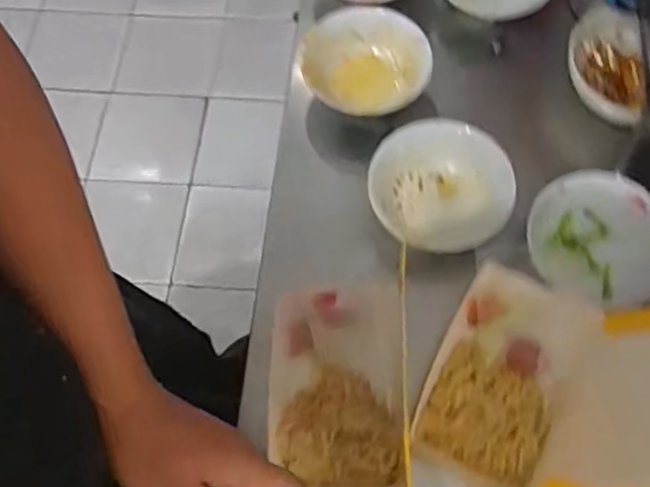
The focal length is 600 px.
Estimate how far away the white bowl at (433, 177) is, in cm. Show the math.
Edge pixels: (367, 185), (516, 185)
True size ≈ 16.9 cm
Apparent size = 516 - 367 = 149 px
Distance = focal length · true size / apparent size = 600 · 16.9 / 149 = 68.1 cm
